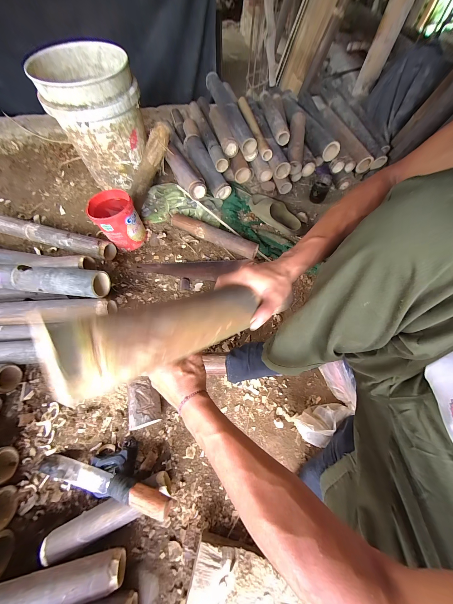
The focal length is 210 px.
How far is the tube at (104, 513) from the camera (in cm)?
43.8
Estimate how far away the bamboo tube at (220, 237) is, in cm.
78.6
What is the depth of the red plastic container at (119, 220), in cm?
74.6
